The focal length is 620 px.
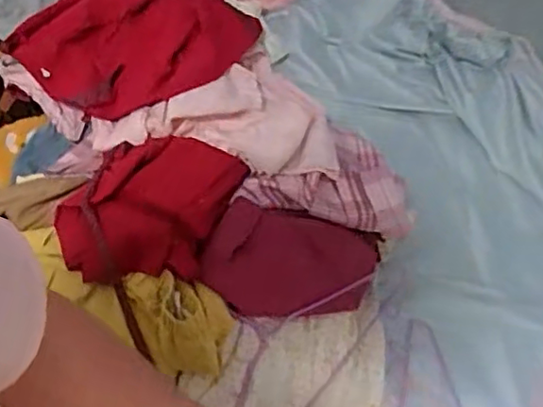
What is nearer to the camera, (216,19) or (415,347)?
(415,347)

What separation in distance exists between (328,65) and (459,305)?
48.6cm

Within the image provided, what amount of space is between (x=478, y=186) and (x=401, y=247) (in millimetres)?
202

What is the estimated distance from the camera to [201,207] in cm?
84.0

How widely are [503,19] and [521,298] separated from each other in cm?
69.6

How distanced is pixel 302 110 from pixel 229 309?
39.0cm

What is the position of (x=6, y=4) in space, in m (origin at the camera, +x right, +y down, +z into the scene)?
(-0.488, -0.369, 1.075)

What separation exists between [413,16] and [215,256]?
0.707 m

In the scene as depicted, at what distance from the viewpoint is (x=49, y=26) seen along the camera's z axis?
40.08 inches

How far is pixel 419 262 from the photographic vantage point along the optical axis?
40.86 inches

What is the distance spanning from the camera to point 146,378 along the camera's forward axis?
1.357ft

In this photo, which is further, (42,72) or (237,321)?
(42,72)

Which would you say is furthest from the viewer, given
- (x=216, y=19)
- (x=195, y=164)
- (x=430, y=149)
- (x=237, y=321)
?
(x=430, y=149)

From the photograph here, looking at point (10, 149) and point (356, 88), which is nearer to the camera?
point (10, 149)

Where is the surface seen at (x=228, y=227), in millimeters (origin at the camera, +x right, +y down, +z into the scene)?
(-61, 31, 821)

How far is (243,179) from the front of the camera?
883 millimetres

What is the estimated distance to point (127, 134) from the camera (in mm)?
909

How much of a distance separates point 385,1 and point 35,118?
2.289ft

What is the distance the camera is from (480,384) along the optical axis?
0.951 m

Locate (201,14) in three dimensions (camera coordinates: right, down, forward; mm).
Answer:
(-123, -319, 1047)

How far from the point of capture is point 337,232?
91.7 cm

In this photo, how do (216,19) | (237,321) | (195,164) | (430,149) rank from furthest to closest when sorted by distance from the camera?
(430,149) > (216,19) > (195,164) > (237,321)

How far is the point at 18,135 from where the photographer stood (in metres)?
0.969
